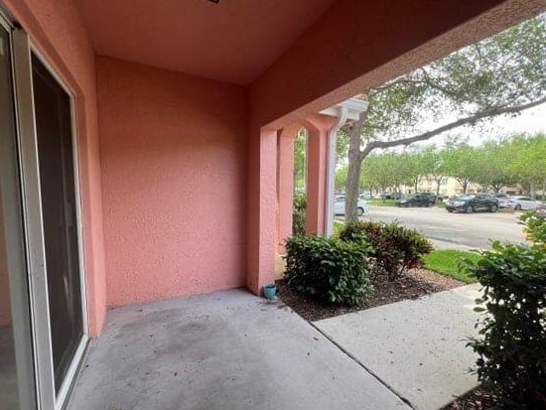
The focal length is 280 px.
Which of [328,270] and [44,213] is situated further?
[328,270]

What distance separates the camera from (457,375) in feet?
7.11

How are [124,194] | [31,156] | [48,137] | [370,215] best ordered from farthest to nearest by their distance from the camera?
[370,215], [124,194], [48,137], [31,156]

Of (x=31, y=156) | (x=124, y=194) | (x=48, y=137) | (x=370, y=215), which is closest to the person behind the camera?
(x=31, y=156)

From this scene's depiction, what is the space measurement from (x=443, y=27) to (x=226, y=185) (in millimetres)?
2892

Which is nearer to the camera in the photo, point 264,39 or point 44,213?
point 44,213

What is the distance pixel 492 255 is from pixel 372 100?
7901mm

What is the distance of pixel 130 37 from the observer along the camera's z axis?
2.69 metres

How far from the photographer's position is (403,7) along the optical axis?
1592 millimetres

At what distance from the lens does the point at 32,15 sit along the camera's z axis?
142 cm

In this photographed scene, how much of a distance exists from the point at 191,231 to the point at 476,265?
304 centimetres

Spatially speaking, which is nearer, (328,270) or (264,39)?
(264,39)

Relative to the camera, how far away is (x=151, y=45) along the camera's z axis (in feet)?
9.23

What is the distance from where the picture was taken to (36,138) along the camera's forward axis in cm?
160

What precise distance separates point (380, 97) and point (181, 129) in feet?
23.9

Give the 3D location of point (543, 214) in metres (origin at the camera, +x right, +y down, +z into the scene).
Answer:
(2.01, 0.08, 1.98)

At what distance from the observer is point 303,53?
8.38ft

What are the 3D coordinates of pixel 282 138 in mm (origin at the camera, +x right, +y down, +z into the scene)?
(223, -1452, 6130)

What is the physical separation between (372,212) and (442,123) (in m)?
11.8

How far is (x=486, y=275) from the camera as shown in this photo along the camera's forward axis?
182 cm

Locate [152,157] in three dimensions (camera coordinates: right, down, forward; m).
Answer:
(-1.43, -0.56, 3.37)

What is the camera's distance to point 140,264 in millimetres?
3407

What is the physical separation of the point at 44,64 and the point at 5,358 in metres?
1.73
